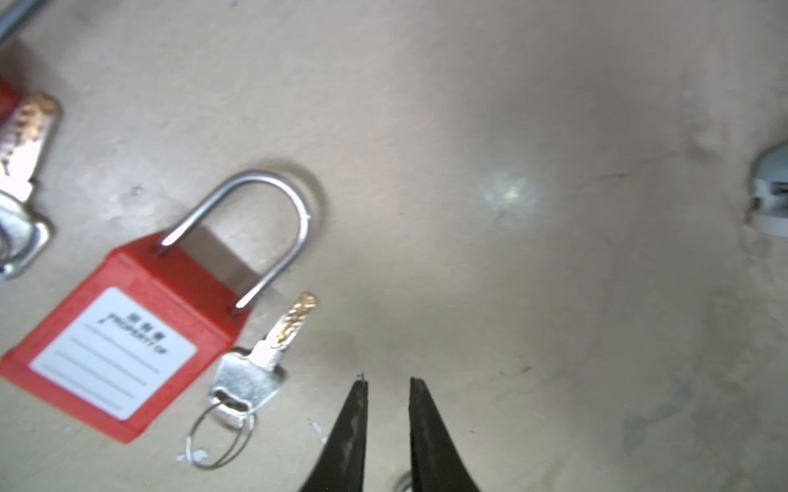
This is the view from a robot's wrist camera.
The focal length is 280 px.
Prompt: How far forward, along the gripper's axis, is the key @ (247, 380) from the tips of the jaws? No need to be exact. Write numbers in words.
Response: Twelve millimetres.

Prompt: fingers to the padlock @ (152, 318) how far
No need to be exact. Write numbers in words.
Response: Seventy-four millimetres.

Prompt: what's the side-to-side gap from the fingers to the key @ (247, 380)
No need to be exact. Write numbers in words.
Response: Left by fifty-four millimetres.

